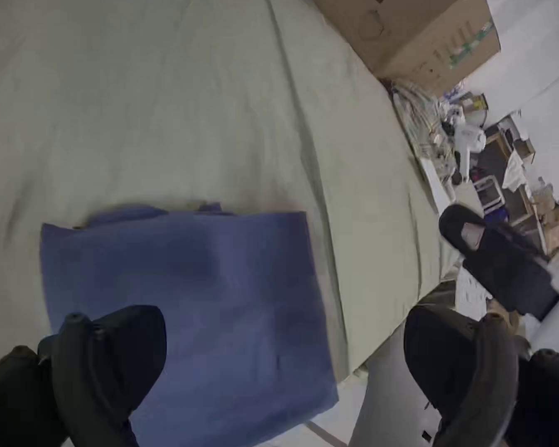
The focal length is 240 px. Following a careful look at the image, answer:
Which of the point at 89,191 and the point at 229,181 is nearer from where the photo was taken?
the point at 89,191

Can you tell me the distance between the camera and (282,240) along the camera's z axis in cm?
25.3

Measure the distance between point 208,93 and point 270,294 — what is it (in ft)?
0.858

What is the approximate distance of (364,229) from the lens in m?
0.338

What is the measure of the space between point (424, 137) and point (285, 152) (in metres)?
0.513

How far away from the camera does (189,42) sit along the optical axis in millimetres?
285

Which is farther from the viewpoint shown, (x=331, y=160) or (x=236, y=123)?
(x=331, y=160)

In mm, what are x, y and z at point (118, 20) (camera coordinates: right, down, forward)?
(-275, -324, 227)

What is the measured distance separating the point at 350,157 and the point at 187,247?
30.2 centimetres

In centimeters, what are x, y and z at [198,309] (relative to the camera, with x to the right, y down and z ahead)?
(-7.0, 7.6, 19.1)

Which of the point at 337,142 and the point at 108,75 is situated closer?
the point at 108,75

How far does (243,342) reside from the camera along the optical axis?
20.4cm

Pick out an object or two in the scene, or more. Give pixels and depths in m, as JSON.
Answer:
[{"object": "shirt", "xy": [185, 316], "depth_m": 0.184}]

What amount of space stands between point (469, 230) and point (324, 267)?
16.8 cm

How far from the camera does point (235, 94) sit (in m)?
0.296

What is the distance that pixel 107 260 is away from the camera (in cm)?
15.9

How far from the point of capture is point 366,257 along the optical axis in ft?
1.053

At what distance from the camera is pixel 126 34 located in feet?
0.756
